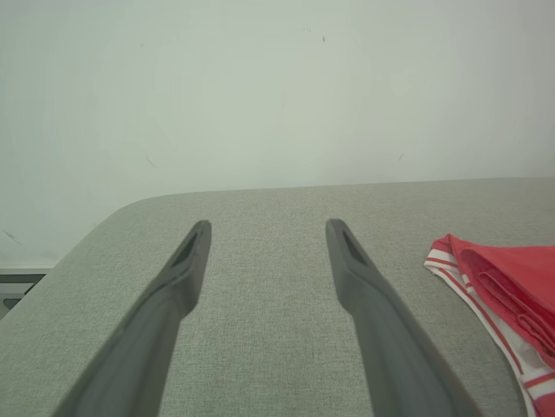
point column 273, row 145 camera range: 64.3 centimetres
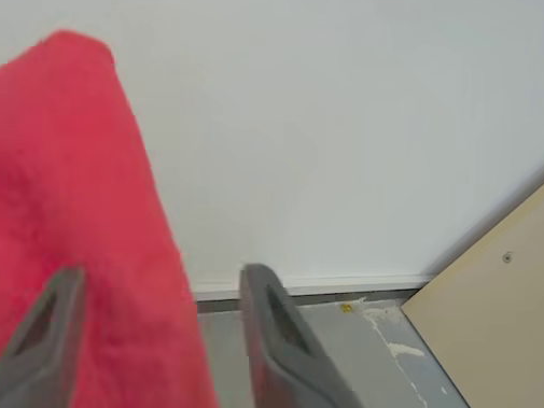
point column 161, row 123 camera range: 45.9 centimetres
